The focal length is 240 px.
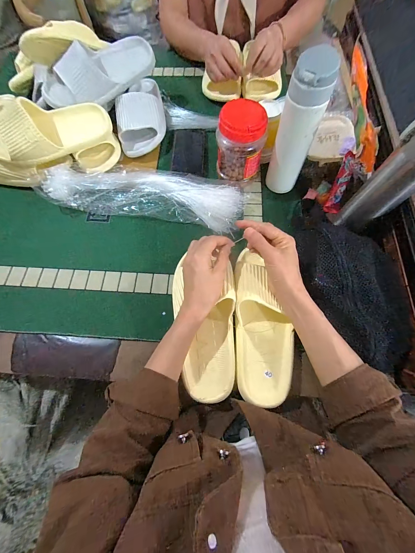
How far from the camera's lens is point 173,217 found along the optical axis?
1.632 feet

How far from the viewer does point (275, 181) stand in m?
0.48

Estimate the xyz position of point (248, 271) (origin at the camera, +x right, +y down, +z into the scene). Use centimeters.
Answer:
(6.9, -0.8, 39.6)

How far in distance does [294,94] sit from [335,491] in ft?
1.59

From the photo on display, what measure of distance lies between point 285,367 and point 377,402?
0.12 meters

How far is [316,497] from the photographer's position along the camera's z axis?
0.691 feet

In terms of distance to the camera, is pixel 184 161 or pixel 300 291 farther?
pixel 184 161

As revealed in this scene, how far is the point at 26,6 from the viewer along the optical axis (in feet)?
2.85

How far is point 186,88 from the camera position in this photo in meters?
0.66

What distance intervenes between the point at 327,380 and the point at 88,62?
2.480 feet

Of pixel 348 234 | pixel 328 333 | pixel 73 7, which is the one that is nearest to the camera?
pixel 328 333

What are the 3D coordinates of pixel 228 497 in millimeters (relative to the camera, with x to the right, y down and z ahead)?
(18, 187, 200)

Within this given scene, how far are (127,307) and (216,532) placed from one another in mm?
325

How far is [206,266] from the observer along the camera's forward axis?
13.70 inches

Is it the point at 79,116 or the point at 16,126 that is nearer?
the point at 16,126

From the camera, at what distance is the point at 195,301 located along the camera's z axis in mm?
346

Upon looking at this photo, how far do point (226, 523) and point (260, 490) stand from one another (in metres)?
0.05

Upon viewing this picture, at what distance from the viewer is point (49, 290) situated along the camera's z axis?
0.45 m

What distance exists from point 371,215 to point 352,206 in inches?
1.36

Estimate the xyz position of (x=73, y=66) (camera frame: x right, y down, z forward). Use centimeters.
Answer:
(-28.4, -44.7, 50.1)

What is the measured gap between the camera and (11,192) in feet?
1.75

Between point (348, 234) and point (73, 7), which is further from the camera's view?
point (73, 7)

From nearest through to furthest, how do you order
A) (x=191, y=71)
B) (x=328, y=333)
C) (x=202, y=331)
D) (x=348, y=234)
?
(x=328, y=333) → (x=202, y=331) → (x=348, y=234) → (x=191, y=71)
